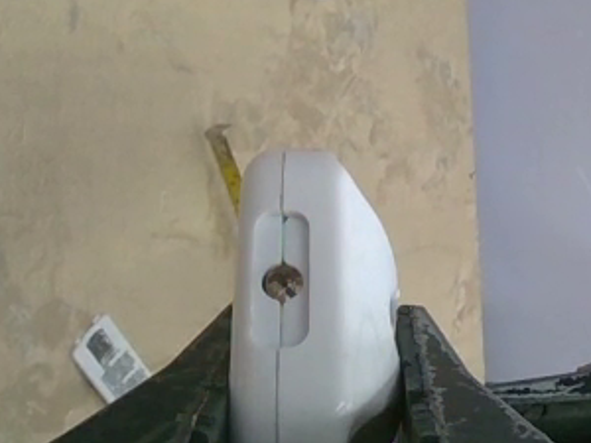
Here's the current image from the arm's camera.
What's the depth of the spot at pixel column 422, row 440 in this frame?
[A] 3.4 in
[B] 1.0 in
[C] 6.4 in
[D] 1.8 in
A
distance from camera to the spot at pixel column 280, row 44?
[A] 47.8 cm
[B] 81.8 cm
A
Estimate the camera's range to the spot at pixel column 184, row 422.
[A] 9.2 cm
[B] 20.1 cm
A
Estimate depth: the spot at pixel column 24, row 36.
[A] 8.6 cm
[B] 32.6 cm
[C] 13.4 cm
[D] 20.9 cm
B
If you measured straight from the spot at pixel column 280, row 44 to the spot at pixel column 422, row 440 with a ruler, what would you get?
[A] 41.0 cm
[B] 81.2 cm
A
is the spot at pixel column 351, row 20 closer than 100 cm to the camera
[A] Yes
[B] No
A
